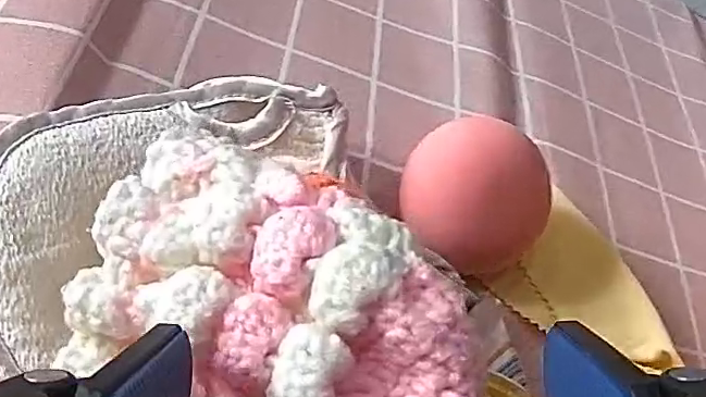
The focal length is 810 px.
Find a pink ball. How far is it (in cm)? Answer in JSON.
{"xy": [474, 187], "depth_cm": 26.0}
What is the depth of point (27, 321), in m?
0.191
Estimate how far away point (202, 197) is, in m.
0.174
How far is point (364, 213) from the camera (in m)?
0.172
